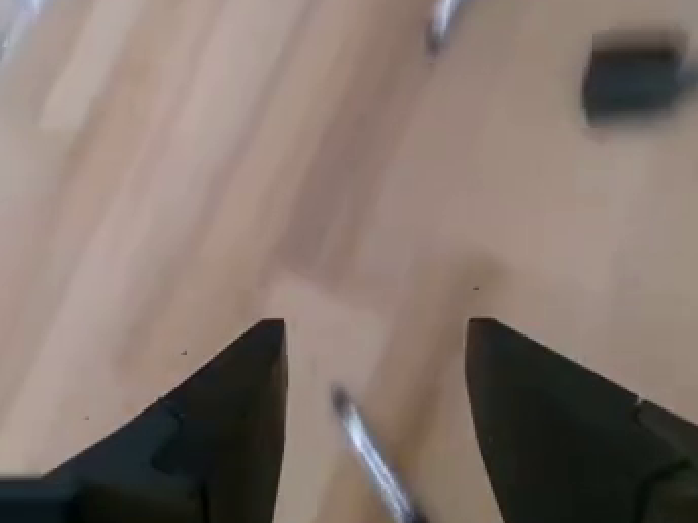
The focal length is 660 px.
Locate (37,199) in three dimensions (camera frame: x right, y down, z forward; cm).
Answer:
(-11.5, -2.3, 23.5)

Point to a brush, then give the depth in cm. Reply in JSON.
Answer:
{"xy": [390, 489], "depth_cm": 18.3}

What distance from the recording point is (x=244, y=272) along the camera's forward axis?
20.8cm

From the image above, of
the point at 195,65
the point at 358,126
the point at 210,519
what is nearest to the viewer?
the point at 210,519

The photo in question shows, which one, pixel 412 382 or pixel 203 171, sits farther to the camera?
pixel 203 171

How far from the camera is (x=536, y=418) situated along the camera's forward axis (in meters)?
0.081

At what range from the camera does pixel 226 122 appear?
8.74 inches

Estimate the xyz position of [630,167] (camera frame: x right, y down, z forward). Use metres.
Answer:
(0.078, -0.026, 0.185)

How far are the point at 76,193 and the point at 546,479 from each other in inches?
7.94

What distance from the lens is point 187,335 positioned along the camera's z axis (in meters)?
0.209

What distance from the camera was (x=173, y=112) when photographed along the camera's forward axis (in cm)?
22.8

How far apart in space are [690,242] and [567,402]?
123 mm

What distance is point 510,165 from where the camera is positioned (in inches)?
7.64

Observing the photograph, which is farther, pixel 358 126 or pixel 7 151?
pixel 7 151

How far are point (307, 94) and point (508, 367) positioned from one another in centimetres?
15.0

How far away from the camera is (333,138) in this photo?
0.691 feet

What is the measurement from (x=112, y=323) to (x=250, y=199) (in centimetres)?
6.2

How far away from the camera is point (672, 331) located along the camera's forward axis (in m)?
0.174
